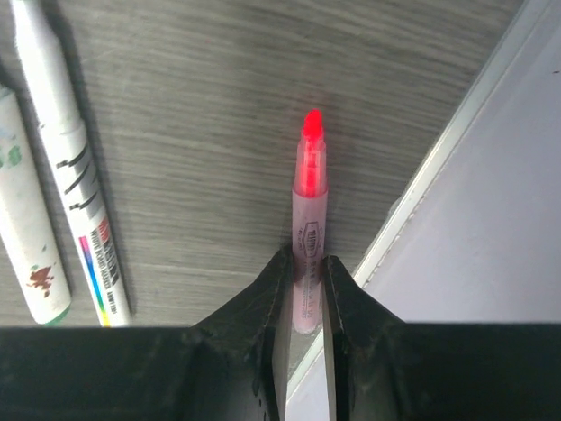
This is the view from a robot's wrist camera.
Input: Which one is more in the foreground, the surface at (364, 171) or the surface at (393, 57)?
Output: I'd say the surface at (393, 57).
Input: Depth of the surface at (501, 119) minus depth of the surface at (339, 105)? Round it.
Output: 4 centimeters behind.
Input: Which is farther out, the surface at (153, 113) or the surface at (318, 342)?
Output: That's the surface at (318, 342).
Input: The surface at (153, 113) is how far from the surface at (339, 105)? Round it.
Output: approx 5 centimeters
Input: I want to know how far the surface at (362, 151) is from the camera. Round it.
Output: Somewhere near 12 centimeters.
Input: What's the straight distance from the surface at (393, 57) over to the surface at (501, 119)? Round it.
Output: Estimated: 7 centimeters.
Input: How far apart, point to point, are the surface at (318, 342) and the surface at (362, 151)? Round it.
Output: Roughly 12 centimeters in a straight line.
